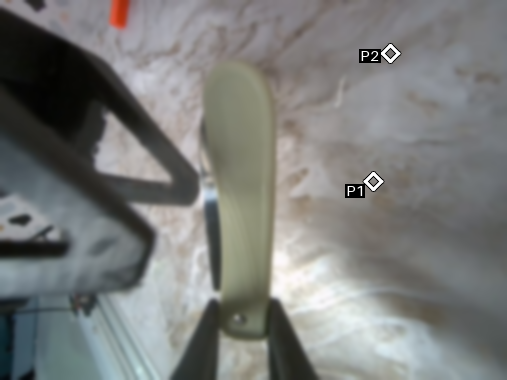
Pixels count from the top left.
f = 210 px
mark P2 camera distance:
5 inches
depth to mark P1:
5 inches
